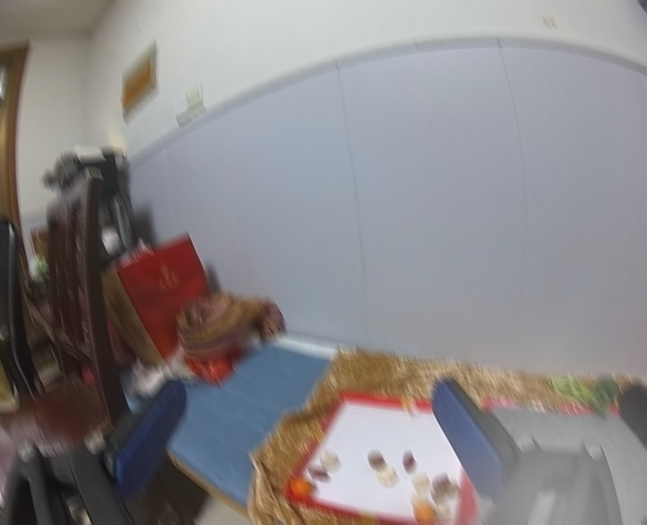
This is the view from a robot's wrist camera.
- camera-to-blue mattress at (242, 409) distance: 59.2 centimetres
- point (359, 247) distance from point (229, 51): 80.0 centimetres
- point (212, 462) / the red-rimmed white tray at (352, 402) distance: 31.9 centimetres
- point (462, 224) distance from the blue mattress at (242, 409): 64.4 centimetres
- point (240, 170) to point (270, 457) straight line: 78.9 centimetres
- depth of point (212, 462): 42.7 centimetres
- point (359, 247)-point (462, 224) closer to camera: Point (462, 224)
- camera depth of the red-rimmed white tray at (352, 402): 57.9 centimetres
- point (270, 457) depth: 44.1 centimetres
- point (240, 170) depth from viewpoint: 86.3 centimetres
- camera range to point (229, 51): 77.6 centimetres
